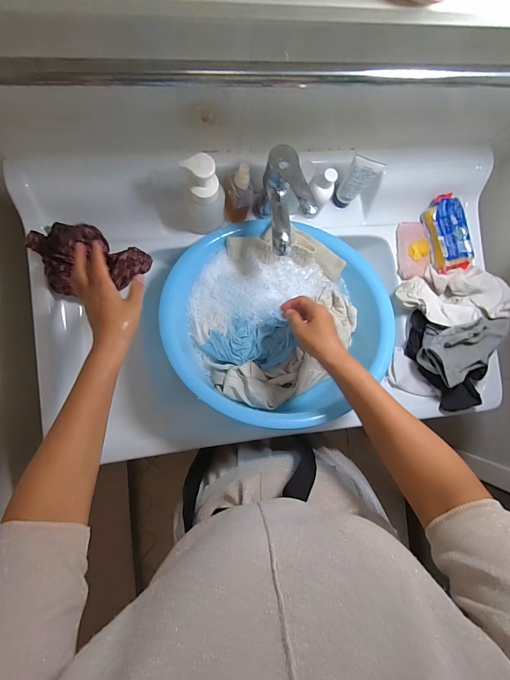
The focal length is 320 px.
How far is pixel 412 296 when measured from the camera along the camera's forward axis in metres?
0.610

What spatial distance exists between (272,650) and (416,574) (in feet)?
0.370

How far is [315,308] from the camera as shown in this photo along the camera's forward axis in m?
0.467

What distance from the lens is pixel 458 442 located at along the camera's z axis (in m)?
0.858

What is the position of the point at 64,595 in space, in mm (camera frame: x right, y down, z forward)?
(-156, 209, 265)

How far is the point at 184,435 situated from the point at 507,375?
27.38 inches

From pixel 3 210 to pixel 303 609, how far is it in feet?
2.431

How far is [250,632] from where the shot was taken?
0.198 m

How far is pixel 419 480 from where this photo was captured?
1.177ft

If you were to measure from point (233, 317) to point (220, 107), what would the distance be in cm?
30.8

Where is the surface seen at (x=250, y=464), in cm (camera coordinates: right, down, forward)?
(-0.6, 19.1, 49.8)

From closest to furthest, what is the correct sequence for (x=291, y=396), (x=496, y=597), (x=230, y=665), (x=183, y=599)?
(x=230, y=665), (x=183, y=599), (x=496, y=597), (x=291, y=396)

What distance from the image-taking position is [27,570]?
0.260 meters

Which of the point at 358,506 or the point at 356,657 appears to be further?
the point at 358,506

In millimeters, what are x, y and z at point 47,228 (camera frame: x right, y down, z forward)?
(-343, -183, 536)

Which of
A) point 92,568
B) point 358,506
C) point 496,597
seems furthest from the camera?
point 92,568

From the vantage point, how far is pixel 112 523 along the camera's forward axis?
1.253m

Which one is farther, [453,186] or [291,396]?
[453,186]

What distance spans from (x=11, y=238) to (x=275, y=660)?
72.5cm

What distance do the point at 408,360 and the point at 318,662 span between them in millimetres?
533

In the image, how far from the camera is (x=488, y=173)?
0.594 meters

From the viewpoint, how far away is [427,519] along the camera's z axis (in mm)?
350
